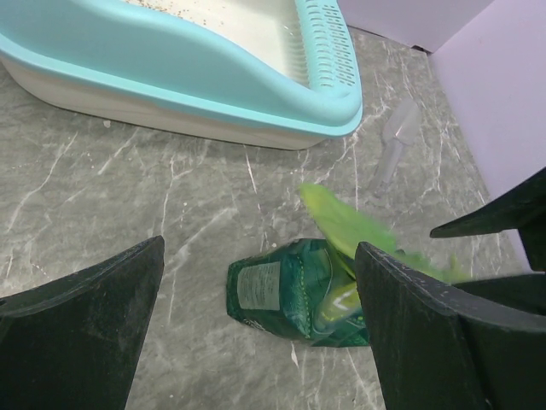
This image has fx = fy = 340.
**How far does the point at column 424, row 150 lie from the point of view of this shot?**
around 69.8 centimeters

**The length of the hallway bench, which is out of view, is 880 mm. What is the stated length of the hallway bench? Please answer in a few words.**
880 mm

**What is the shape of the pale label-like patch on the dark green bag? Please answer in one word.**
Rectangular

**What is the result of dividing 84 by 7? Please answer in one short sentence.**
The result of dividing 84 by 7 is 12.

**I want to know how far the translucent whitish scoop @ column 396, row 145 is from the camera.**
around 65.9 centimeters

**Is the point at column 132, row 237 in excess of 70 centimeters from the lens? (yes/no)**
no

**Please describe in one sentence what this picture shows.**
A gripper with dark fingers is positioned above a grey marbled floor, near a crumpled dark green bag, a bright green object, a translucent scoop and a light blue and white tray.

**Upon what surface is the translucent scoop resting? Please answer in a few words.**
On the grey marbled floor

